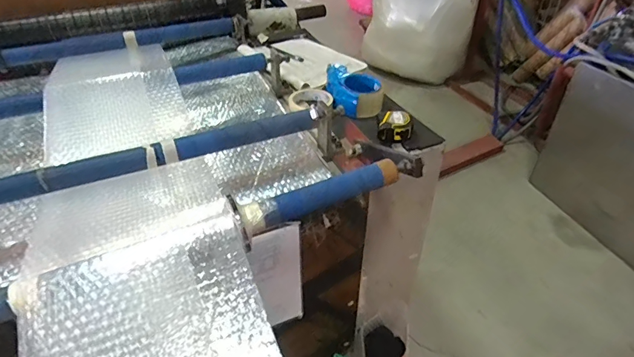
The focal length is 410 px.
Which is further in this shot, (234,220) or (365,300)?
(365,300)

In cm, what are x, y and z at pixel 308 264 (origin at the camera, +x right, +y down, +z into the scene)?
(-1.6, 16.7, 80.1)

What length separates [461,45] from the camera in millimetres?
2317

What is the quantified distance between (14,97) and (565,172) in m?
1.88

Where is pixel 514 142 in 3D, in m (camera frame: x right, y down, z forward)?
(1.015, -0.185, 2.116)

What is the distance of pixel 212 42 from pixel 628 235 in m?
1.79

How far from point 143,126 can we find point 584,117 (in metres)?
1.47

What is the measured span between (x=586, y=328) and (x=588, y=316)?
0.05 m

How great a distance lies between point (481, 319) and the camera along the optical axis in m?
1.39

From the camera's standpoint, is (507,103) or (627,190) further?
(507,103)

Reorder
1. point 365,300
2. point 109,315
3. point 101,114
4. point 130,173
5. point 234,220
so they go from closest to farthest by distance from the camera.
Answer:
point 109,315 → point 234,220 → point 130,173 → point 101,114 → point 365,300

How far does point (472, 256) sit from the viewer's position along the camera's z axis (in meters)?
1.56

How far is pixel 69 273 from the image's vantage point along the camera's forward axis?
44.2cm

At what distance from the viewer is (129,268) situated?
445mm

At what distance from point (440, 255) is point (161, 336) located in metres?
1.31

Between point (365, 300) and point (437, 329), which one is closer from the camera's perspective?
point (365, 300)

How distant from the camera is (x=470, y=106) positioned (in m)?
2.40

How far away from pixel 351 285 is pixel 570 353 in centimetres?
91.9

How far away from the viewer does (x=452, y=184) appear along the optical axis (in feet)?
5.68

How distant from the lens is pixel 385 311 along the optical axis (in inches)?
42.08

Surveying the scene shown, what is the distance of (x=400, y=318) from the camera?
43.03 inches

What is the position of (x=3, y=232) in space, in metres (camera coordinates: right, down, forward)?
(-0.472, 0.081, 0.621)

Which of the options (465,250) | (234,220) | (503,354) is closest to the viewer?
(234,220)
